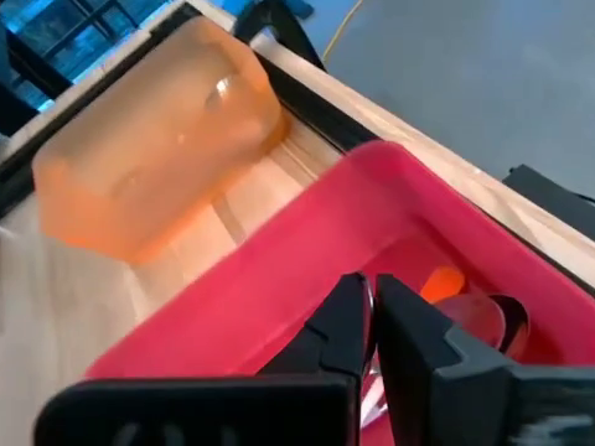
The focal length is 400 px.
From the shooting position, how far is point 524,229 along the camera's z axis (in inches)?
7.25

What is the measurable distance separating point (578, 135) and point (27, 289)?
4.091 feet

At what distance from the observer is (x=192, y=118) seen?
267 mm

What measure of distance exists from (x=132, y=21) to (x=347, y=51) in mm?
2036

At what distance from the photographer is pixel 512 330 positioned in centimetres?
14.5

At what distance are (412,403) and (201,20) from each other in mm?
354

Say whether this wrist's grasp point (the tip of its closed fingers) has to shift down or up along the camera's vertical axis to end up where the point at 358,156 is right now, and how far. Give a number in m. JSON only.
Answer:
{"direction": "up", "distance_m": 0.048}

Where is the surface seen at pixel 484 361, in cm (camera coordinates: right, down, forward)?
(2.9, 2.1, 5.9)

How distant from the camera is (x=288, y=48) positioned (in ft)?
1.25

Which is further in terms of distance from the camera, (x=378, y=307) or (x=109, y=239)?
(x=109, y=239)

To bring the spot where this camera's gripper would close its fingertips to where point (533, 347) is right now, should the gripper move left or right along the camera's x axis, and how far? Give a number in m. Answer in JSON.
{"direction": "right", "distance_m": 0.072}

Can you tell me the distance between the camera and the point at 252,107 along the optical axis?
0.28 m

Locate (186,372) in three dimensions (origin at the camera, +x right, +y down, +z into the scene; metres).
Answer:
(-0.058, 0.078, 0.214)

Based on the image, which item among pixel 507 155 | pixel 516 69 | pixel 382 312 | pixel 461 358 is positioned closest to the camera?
pixel 461 358

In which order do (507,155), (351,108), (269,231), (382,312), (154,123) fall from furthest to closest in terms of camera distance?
(507,155), (154,123), (351,108), (269,231), (382,312)

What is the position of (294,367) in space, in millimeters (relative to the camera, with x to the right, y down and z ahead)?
(0, 21, 59)

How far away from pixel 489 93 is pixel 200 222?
124.3 cm

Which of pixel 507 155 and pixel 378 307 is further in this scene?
pixel 507 155

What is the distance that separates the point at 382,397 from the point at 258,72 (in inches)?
8.41

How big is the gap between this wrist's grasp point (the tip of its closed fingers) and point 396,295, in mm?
21

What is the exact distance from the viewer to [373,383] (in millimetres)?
185

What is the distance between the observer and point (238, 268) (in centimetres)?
19.1

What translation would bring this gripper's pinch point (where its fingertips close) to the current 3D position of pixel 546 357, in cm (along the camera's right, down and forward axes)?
(7.6, 3.3, 3.7)

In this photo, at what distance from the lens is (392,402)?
0.08 metres

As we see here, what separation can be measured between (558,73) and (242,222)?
4.250ft

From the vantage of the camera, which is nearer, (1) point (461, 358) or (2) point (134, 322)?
(1) point (461, 358)

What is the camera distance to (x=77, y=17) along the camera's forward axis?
9.469 feet
